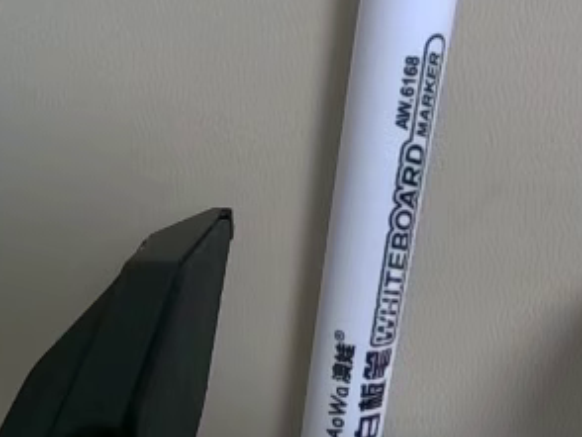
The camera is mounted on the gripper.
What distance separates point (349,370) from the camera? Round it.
13 centimetres.

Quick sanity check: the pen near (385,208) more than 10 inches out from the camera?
No.

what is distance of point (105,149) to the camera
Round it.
14 centimetres.

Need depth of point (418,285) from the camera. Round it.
13 centimetres.

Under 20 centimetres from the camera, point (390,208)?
Yes.

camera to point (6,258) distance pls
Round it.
15 centimetres.

